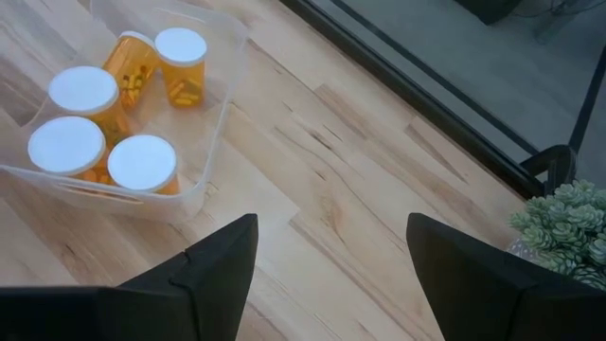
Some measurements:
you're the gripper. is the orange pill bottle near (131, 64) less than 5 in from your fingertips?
nope

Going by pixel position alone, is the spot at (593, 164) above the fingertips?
yep

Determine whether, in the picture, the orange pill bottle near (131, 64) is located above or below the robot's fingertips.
above

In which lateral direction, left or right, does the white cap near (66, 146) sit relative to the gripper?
left

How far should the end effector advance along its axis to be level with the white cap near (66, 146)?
10.9 cm

